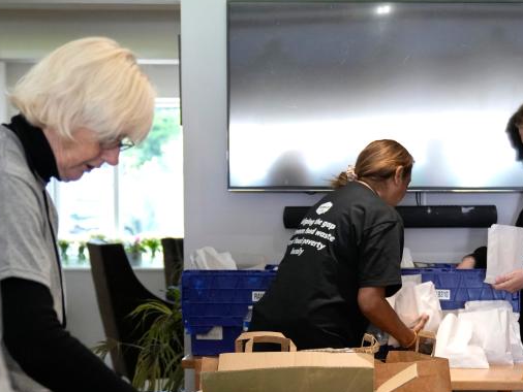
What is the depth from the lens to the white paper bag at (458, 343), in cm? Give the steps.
Opposite edges: (461, 311), (461, 368)
Real span parallel to the image plane ≈ 18.7 cm
Span in the image = 368 - 311 = 57 px
Focal length ≈ 1140 px
Distance from the camera = focal length × real span / span in the image = 1140 × 18.7 / 57 = 374.0 cm
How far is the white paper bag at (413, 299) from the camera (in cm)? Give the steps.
Opposite edges: (418, 273), (418, 329)
Real span parallel to the image plane ≈ 19.2 cm
Span in the image = 329 - 273 = 56 px
Distance from the camera = focal length × real span / span in the image = 1140 × 19.2 / 56 = 390.9 cm
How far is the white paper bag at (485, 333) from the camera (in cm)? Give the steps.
Opposite edges: (489, 301), (490, 365)
Real span parallel to the image plane ≈ 21.3 cm
Span in the image = √((490 - 489)² + (365 - 301)²) = 64 px
Distance from the camera = focal length × real span / span in the image = 1140 × 21.3 / 64 = 379.4 cm
